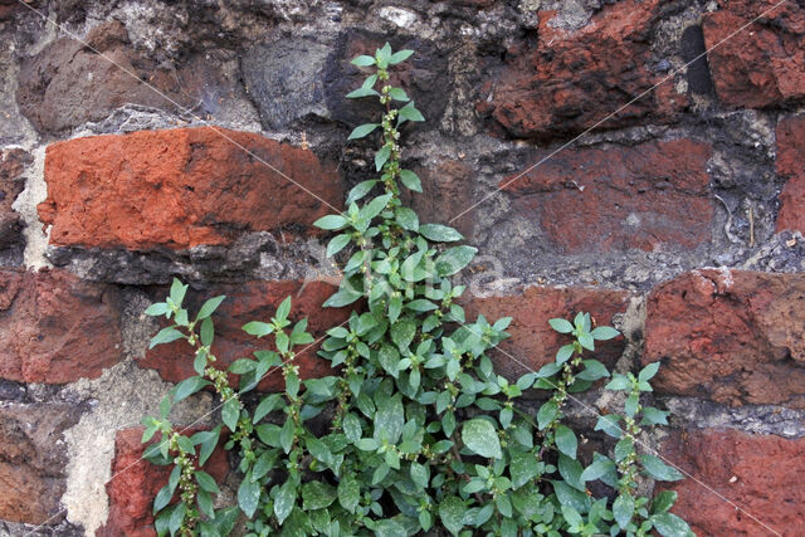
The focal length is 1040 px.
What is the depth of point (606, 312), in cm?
76.1
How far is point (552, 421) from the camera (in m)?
0.753
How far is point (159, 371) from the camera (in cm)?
78.1
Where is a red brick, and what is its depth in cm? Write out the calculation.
Location: (180, 188)
Edges: (39, 205), (338, 182)
Size in pixels = sqrt((338 - 39)**2 + (205 - 182)**2) = 300 px
Actual size ~ 21.6 cm
Depth = focal length * actual size / size in pixels = 1040 * 21.6 / 300 = 74.9 cm
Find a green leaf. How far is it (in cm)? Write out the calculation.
Location: (389, 419)
Edges: (385, 439), (395, 394)
Size in pixels = sqrt((395 - 385)**2 + (439 - 394)**2) = 46 px
Actual size ~ 3.4 cm
Depth = focal length * actual size / size in pixels = 1040 * 3.4 / 46 = 76.9 cm
